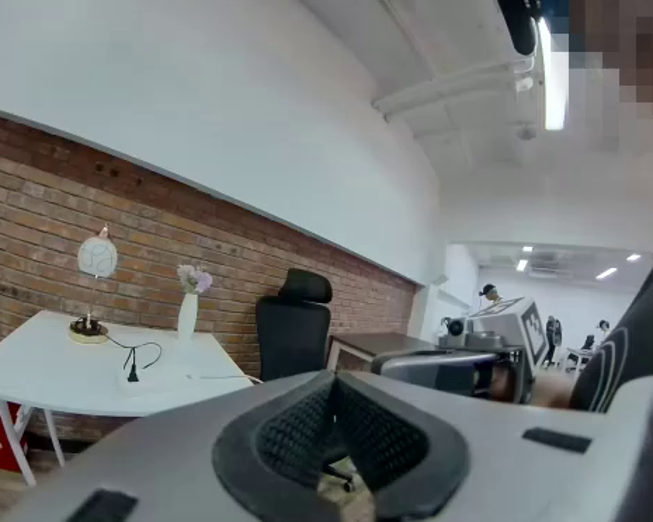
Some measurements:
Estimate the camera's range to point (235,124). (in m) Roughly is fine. 0.9
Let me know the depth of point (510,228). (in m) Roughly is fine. 2.1
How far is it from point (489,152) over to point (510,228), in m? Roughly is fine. 1.0
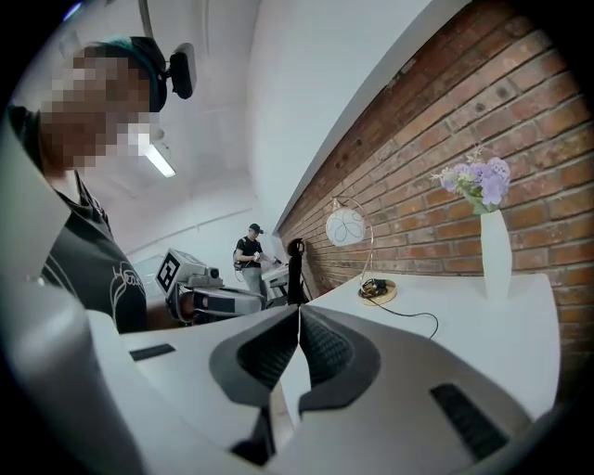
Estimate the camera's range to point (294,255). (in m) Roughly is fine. 1.3
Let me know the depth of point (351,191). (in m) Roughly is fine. 0.7
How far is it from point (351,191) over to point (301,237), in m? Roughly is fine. 1.0
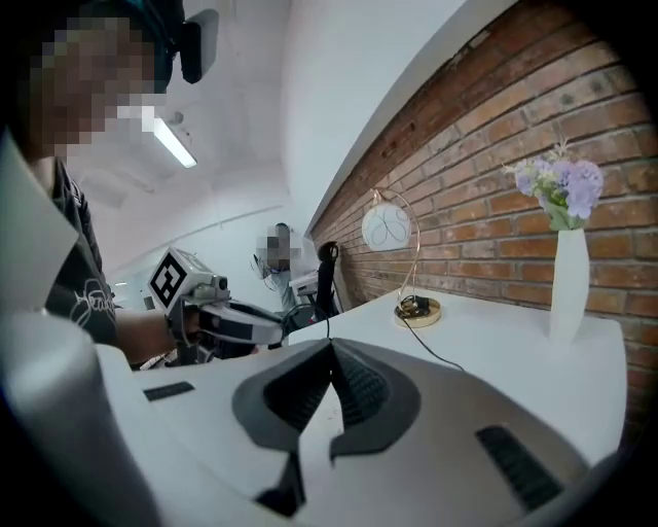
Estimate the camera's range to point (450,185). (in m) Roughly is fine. 0.4
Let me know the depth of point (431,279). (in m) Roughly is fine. 0.6
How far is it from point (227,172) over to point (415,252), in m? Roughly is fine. 3.6
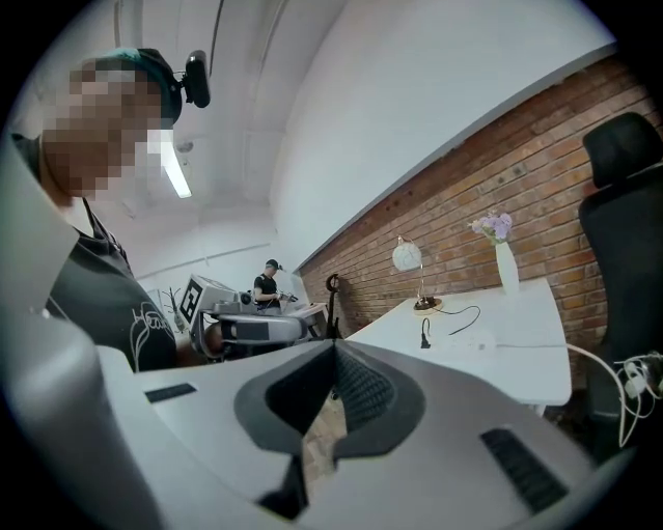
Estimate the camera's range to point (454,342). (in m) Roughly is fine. 0.4
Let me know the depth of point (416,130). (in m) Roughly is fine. 0.5
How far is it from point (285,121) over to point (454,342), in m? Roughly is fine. 2.6
